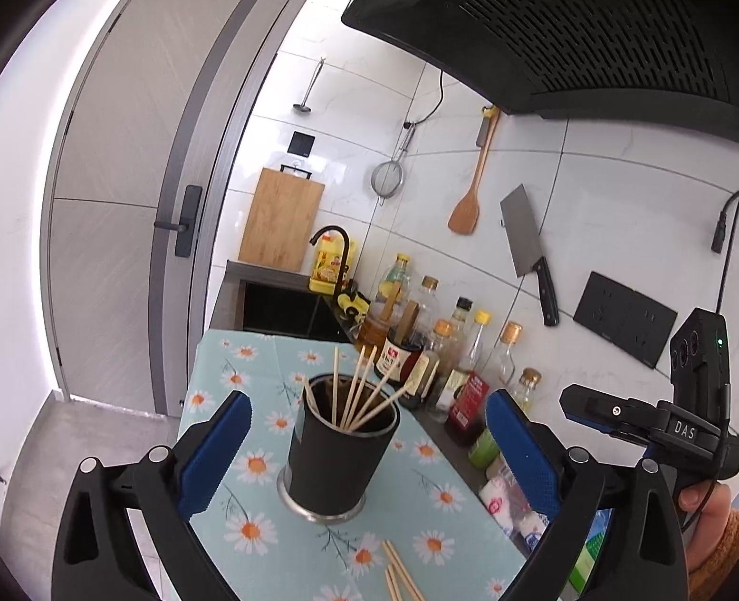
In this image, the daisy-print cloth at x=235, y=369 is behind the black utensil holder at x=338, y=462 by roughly 271 millimeters.
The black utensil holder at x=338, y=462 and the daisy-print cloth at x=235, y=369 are 358 millimeters apart.
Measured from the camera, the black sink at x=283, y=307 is 1110 millimeters away.
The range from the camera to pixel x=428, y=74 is 958 millimeters.
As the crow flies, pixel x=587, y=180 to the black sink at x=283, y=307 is 1053 millimeters.
